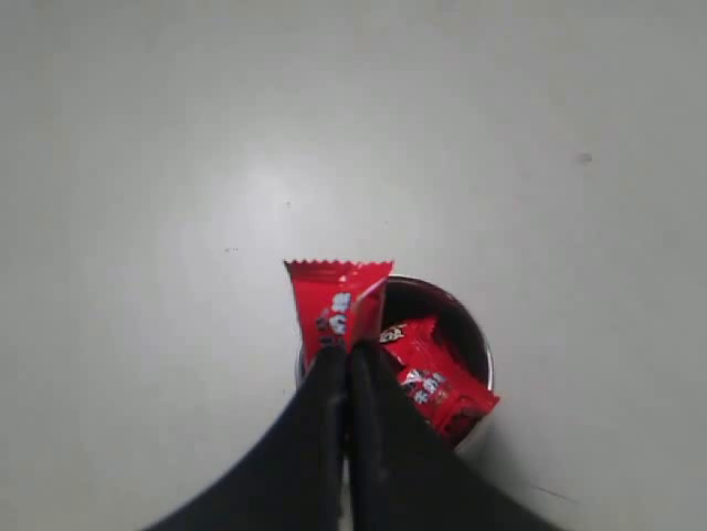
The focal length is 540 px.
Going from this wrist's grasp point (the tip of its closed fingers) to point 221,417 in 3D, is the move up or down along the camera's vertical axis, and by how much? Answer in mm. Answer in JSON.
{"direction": "down", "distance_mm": 51}

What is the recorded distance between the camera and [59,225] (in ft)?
1.063

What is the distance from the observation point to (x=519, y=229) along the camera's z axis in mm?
293

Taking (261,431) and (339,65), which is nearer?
(261,431)

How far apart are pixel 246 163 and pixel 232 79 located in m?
0.075

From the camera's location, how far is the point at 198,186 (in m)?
0.329

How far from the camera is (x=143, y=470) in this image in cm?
24.9

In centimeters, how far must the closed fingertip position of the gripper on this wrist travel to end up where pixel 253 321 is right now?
16.9

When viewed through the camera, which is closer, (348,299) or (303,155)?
(348,299)

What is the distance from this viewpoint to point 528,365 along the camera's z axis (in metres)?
0.256

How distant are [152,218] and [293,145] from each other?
0.094 m

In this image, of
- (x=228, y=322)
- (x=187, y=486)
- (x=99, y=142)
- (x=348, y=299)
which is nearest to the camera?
(x=348, y=299)

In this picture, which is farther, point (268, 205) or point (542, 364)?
point (268, 205)

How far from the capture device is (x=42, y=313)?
0.968 ft

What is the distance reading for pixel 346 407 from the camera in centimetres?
9.4

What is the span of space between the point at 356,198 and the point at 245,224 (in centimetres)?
6.5

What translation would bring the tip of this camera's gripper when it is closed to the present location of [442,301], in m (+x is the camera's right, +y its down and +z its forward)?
(0.034, -0.010, 0.077)

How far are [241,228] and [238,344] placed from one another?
0.070 m

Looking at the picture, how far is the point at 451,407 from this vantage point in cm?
16.5

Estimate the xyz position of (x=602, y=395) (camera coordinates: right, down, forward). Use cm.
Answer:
(11.3, 6.9, 24.6)

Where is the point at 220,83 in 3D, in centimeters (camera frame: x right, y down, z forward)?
(-8.9, -10.8, 37.2)

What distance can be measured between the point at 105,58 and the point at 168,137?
0.099 m

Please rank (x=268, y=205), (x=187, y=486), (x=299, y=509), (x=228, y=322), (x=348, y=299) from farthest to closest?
(x=268, y=205) > (x=228, y=322) > (x=187, y=486) > (x=348, y=299) > (x=299, y=509)

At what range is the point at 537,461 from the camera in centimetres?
23.5

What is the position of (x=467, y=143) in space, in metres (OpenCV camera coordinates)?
(0.069, -0.059, 0.325)

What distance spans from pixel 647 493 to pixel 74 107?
394mm

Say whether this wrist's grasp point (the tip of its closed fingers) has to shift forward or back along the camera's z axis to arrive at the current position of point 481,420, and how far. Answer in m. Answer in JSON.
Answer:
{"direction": "forward", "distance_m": 0.050}
